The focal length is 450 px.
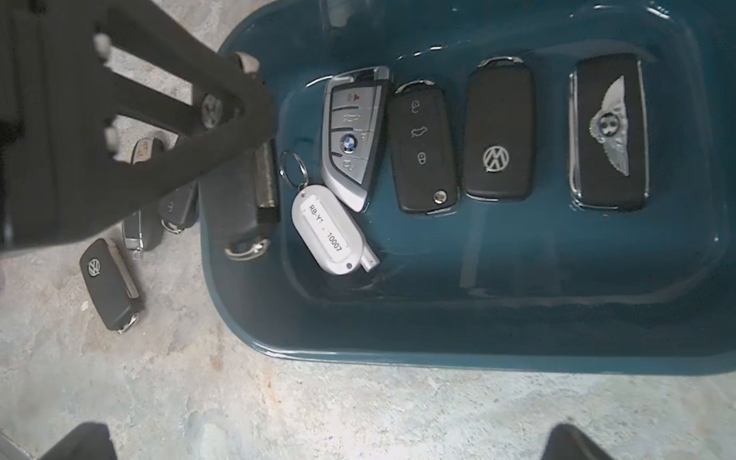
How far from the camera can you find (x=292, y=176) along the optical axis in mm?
280

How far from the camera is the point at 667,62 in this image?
21.6 cm

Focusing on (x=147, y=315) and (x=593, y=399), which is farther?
(x=147, y=315)

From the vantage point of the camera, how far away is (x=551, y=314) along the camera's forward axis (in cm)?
22.2

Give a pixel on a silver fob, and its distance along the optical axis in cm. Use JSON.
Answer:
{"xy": [353, 137], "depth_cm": 25.6}

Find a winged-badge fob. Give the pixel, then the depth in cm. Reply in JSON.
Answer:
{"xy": [609, 130], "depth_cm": 20.6}

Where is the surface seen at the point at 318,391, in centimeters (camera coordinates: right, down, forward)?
(-3.2, 8.9, 28.0)

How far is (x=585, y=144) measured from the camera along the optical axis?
0.21 meters

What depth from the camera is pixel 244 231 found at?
0.502 feet

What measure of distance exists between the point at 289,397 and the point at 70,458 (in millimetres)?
215

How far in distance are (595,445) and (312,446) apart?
0.22 meters

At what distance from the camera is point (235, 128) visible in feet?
0.47

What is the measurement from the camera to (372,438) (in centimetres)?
26.7

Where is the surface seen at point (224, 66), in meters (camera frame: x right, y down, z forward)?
(-0.048, -0.050, 0.140)

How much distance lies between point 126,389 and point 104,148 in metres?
0.29

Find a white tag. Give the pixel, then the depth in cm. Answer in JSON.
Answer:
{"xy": [329, 230], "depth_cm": 26.1}

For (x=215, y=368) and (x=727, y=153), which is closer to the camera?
(x=727, y=153)

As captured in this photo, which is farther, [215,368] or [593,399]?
[215,368]

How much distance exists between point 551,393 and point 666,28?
0.559 ft

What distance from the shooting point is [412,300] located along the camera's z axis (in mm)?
255
